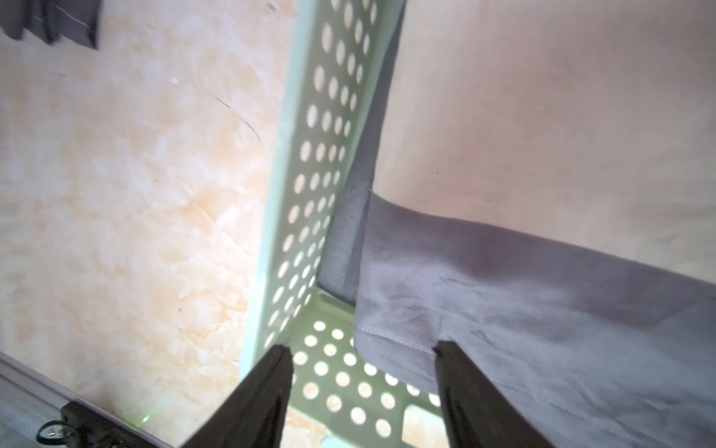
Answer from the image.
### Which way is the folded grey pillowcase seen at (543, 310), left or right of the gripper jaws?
Right

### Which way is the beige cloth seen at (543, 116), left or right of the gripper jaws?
Right

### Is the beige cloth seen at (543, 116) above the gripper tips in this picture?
Yes

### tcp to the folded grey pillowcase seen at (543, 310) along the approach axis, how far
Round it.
About 2 cm

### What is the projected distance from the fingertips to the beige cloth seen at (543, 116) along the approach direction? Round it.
About 5 cm

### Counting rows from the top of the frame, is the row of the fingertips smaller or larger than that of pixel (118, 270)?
Larger

